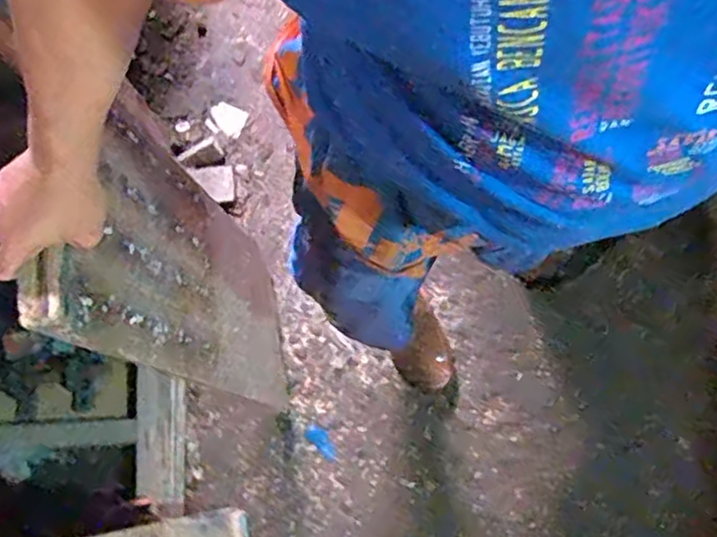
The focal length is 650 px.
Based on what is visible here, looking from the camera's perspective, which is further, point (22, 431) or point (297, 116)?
point (22, 431)

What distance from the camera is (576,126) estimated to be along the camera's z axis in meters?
0.321

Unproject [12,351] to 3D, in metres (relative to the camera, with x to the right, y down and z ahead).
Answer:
(-0.711, 0.171, 1.328)

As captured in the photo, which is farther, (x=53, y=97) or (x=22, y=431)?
(x=22, y=431)

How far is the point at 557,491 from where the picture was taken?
51.56 inches

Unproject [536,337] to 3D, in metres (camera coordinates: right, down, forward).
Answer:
(0.368, 0.143, 1.369)

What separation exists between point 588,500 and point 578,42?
123.2 cm

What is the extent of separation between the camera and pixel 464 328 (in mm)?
1361

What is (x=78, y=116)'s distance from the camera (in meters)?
0.487

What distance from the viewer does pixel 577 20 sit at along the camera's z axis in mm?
253

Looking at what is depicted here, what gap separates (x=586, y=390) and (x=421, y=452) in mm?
366

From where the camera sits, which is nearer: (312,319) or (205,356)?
(205,356)

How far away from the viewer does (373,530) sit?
1.292 meters

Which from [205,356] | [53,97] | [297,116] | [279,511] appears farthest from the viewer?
[279,511]

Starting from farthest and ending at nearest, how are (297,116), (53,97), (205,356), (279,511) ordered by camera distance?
(279,511) > (205,356) > (297,116) > (53,97)

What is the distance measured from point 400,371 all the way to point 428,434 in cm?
13.5

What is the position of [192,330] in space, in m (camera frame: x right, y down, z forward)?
(-0.223, 0.083, 0.871)

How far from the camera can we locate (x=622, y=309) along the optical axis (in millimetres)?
1392

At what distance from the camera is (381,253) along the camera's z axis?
56.0cm

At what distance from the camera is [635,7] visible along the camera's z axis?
24.6 cm

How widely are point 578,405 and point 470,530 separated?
33.2cm

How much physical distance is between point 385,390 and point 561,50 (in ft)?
3.640

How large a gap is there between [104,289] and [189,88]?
942 millimetres
